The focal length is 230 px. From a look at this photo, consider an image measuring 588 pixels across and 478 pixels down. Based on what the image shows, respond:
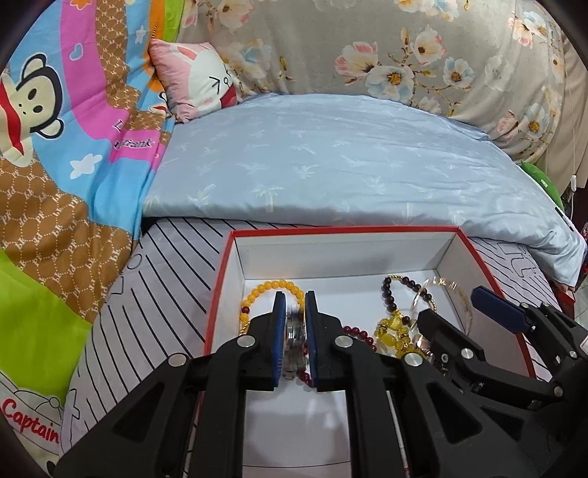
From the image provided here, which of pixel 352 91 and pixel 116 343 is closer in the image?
pixel 116 343

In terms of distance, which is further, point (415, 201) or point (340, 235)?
point (415, 201)

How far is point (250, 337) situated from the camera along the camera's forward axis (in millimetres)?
81

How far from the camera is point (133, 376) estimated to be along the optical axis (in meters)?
0.135

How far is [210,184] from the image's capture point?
0.297m

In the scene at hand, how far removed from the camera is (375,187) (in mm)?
301

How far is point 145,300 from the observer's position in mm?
196

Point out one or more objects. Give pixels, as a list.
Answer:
- silver link bracelet [294, 333]

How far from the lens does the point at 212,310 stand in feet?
0.429

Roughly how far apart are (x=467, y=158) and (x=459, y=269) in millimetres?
504

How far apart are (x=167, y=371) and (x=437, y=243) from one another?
0.248 metres

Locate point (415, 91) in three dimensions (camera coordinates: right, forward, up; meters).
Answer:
(0.546, 0.748, 0.665)

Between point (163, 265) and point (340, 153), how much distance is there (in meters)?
0.338

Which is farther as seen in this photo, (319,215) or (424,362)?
(319,215)

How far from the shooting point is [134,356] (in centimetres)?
14.9

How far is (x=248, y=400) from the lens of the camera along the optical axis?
0.453ft

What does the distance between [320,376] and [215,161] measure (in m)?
0.366

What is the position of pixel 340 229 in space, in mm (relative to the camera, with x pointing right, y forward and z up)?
(39, 190, 8)
